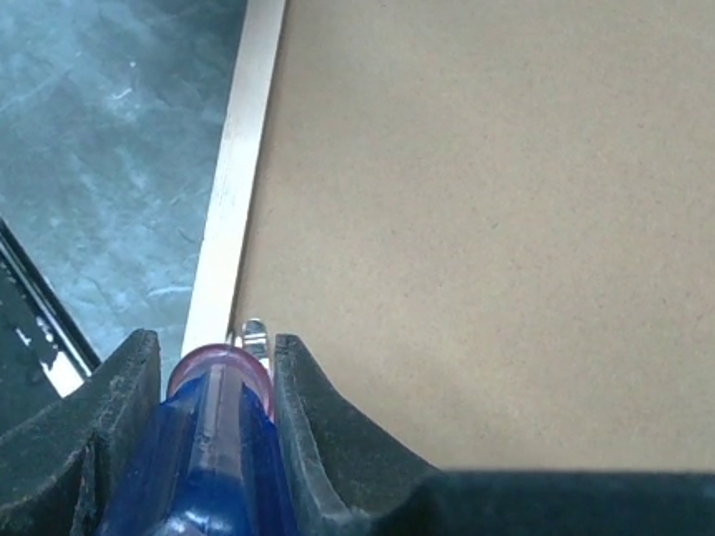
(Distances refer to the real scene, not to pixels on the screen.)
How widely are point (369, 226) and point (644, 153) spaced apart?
0.350ft

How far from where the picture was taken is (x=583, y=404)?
264 millimetres

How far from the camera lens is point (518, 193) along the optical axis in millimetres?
279

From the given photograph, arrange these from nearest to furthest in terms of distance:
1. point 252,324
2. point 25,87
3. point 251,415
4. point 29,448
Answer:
1. point 29,448
2. point 251,415
3. point 252,324
4. point 25,87

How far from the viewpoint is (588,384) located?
0.871 feet

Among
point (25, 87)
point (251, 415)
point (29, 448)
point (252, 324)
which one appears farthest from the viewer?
point (25, 87)

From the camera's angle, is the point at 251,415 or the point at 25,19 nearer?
the point at 251,415

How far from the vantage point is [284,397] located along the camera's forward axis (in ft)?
0.35

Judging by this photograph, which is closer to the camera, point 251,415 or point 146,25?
point 251,415

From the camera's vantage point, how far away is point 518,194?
0.915ft

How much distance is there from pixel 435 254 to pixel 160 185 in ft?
0.36

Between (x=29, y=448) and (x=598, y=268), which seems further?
(x=598, y=268)

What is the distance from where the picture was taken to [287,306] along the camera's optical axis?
0.26 metres

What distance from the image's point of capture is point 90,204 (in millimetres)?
275

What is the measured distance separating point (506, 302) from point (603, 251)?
0.132 ft

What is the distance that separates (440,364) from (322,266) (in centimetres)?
5.4

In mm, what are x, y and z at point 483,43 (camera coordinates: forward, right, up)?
(291, 48, 88)

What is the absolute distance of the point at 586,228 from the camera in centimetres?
27.8

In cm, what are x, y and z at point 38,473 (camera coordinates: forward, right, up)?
(7.3, -3.4, -2.2)

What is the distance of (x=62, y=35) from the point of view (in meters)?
0.29

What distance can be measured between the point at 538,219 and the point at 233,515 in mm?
211

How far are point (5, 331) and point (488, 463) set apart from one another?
18.4 cm

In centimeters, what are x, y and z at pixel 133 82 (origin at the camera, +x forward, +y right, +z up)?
(28.8, -9.3, 7.7)
